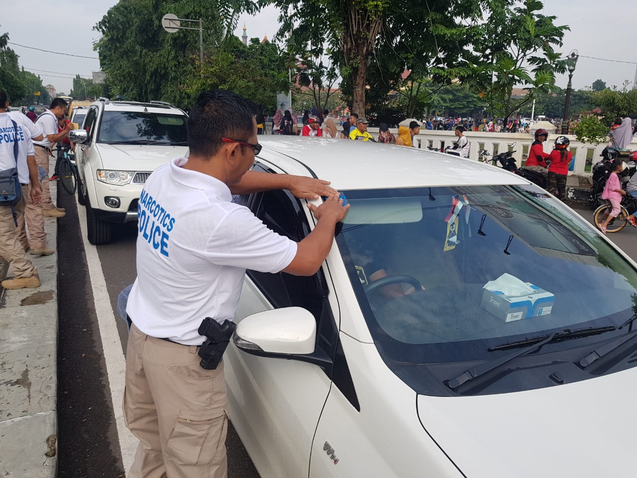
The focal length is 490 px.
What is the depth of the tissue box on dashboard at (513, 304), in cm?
187.2
